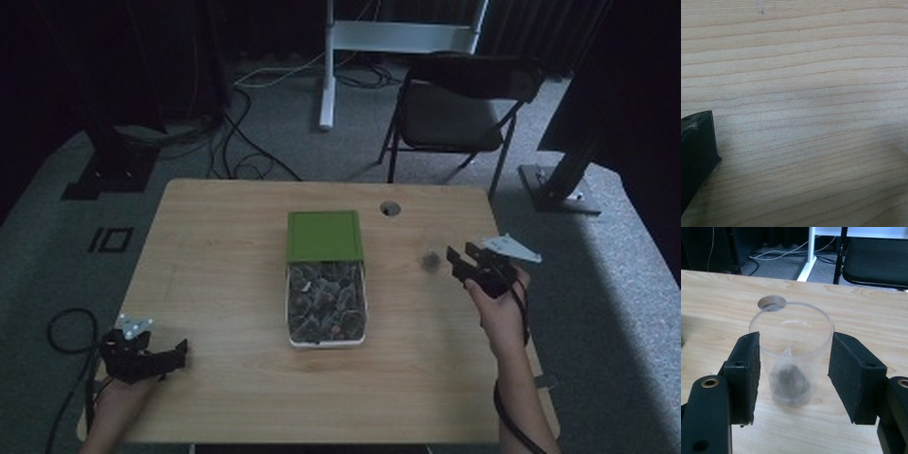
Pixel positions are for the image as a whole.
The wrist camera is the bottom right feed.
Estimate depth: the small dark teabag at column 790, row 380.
around 17.1 cm
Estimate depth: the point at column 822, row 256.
around 191.6 cm
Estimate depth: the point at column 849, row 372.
around 8.7 cm
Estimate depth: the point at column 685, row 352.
around 27.3 cm
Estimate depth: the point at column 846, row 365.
around 8.8 cm
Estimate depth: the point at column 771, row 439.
around 19.6 cm
